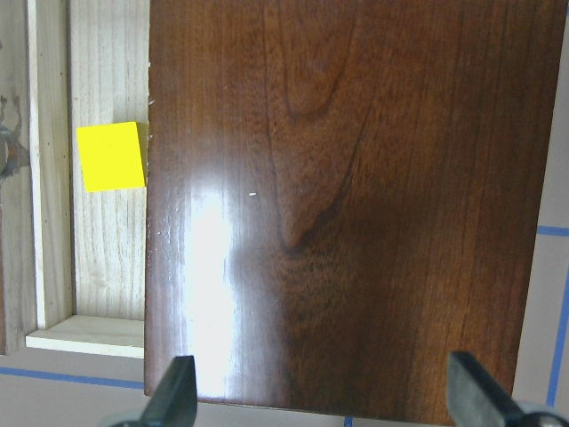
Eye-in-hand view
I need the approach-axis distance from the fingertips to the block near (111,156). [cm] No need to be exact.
The along-axis distance from the fingertips to the block near (111,156) works out to 17 centimetres.
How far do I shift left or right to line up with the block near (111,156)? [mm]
Lining my fingers up with the block near (111,156) takes a sideways move of 148 millimetres left.
